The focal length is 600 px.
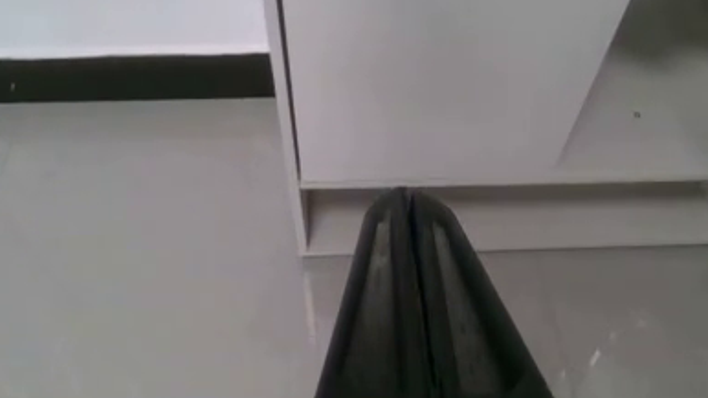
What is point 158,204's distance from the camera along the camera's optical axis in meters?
0.699

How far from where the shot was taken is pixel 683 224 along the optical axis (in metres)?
0.679

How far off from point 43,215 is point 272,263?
0.274 metres

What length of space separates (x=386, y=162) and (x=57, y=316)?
38.1 cm

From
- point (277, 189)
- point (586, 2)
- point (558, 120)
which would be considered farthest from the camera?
point (277, 189)

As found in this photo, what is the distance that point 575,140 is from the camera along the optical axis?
584 mm

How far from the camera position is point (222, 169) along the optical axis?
0.728 metres

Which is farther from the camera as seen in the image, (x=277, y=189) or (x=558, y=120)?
(x=277, y=189)

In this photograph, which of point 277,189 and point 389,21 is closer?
point 389,21

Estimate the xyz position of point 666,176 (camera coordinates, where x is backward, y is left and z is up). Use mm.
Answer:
(-567, -297, 21)

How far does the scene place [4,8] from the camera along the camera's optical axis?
68.4cm

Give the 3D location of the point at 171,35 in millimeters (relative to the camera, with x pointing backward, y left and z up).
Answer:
(-721, 217, 193)

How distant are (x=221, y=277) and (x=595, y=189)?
17.30 inches

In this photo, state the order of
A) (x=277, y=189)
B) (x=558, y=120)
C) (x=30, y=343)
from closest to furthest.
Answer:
(x=558, y=120) < (x=30, y=343) < (x=277, y=189)

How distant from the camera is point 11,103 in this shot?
30.46 inches

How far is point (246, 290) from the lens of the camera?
2.100 feet

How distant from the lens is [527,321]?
0.625 meters

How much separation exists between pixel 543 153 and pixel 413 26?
189 millimetres

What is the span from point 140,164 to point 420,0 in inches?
17.88

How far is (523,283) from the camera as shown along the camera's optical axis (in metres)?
0.653

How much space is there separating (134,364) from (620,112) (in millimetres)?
550

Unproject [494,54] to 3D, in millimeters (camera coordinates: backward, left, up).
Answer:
(-445, -102, 106)

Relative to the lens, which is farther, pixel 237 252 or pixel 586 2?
pixel 237 252
